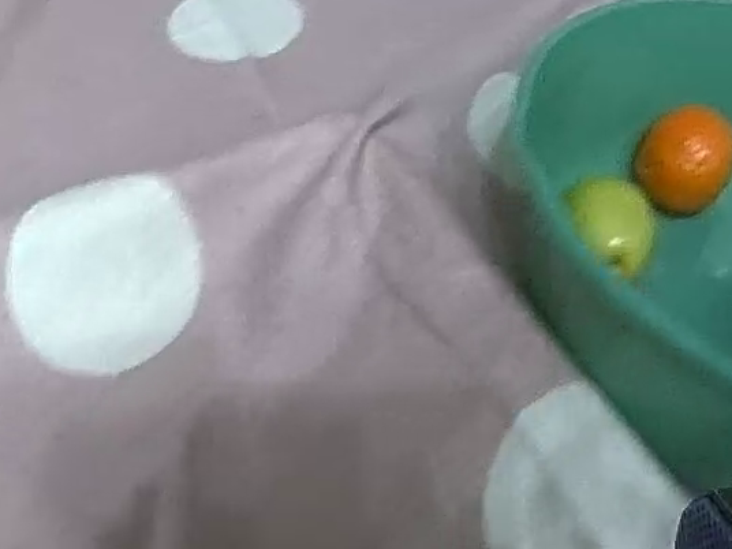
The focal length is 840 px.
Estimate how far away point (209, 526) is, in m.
0.231
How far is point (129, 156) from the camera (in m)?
0.339
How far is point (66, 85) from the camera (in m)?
0.373
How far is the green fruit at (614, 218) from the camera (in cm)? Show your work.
True span ≈ 3.5 cm
Edge pixels: (579, 183), (649, 253)
Apparent span = √((649 − 579)² + (253 − 183)²) = 99 px
Distance = focal length × true span / apparent span = 840 × 3.5 / 99 = 29.7 cm
